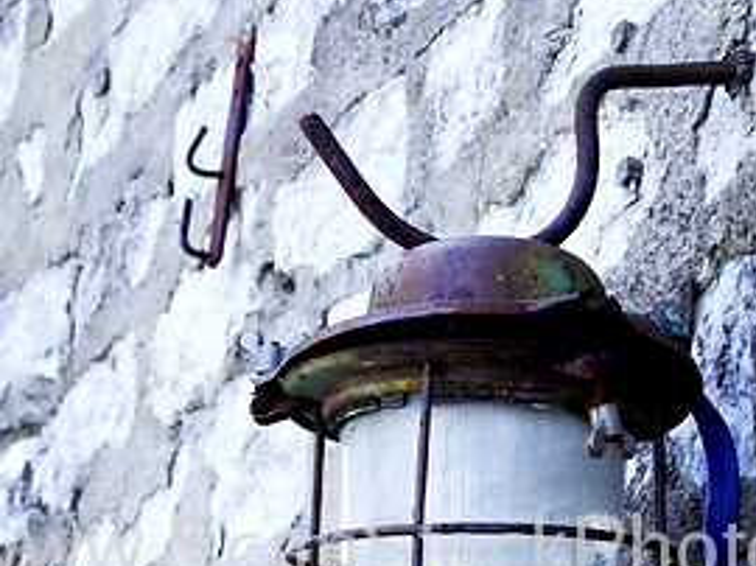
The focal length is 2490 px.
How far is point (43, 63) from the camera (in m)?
1.808
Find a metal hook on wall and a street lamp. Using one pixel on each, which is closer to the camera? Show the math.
Metal hook on wall: pixel (228, 161), depth ≈ 151.1 cm
Street lamp: pixel (483, 502), depth ≈ 99.7 cm
Comparison: 99.7 < 151.1
Closer: street lamp
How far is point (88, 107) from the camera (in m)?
1.727
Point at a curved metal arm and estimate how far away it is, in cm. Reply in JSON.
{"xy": [586, 144], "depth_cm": 108.5}
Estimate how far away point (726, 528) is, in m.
1.046
